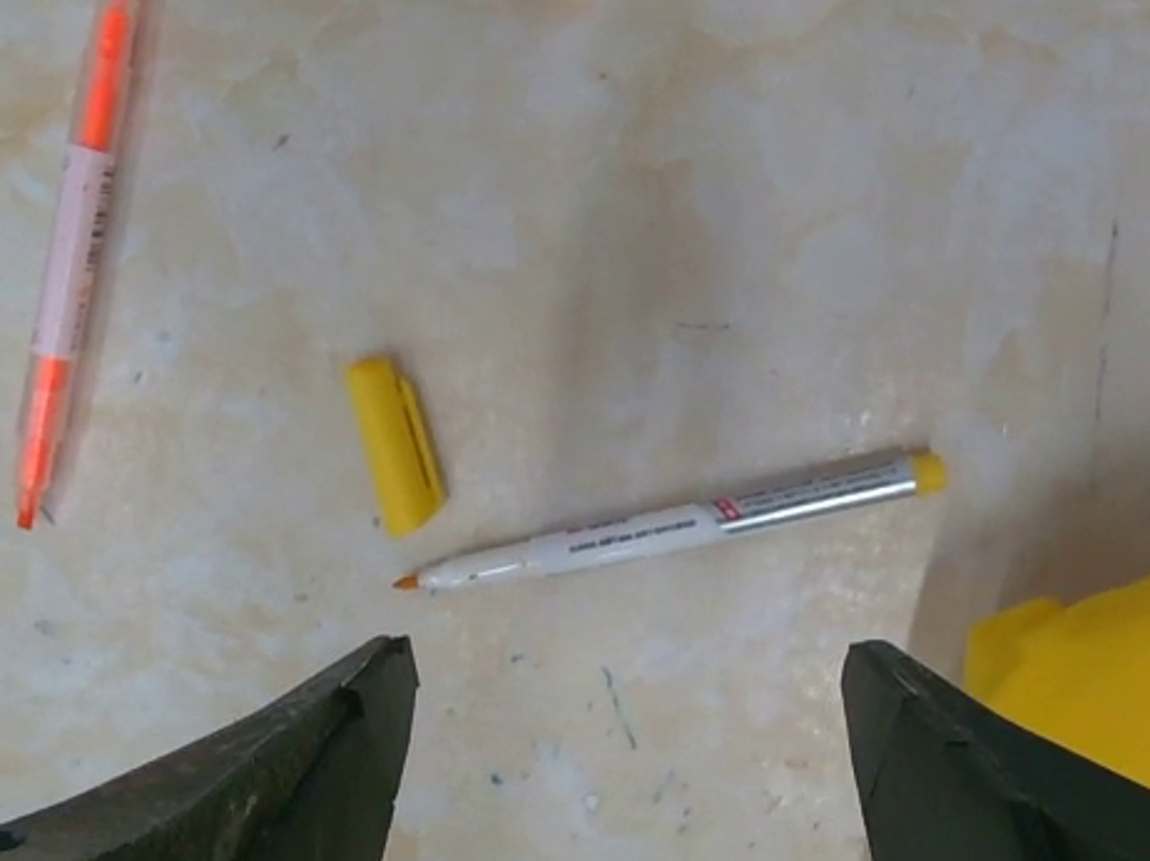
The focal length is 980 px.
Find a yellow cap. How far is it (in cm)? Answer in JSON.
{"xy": [397, 446], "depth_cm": 22.8}
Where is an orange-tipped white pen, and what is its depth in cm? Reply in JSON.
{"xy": [103, 80], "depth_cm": 21.1}
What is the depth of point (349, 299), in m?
0.228
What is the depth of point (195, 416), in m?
0.235
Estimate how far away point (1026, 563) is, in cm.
24.4
